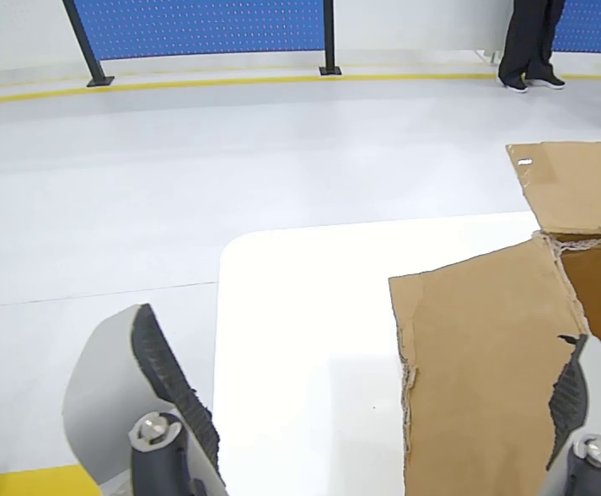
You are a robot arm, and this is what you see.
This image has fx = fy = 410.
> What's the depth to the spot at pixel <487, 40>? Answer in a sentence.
The picture puts the spot at pixel <487, 40> at a depth of 9.4 feet.
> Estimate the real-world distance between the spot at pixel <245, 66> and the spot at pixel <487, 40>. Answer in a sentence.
Measured in 3D, the distance from the spot at pixel <245, 66> to the spot at pixel <487, 40> is 5.5 feet.
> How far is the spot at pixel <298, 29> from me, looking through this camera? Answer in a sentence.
Relative to the camera, the spot at pixel <298, 29> sits at a depth of 9.4 feet.
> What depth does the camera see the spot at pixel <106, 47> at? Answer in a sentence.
The camera's distance to the spot at pixel <106, 47> comes out to 9.4 feet.
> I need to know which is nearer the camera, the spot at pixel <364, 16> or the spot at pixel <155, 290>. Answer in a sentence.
Between the spot at pixel <364, 16> and the spot at pixel <155, 290>, the one that comes first in depth is the spot at pixel <155, 290>.
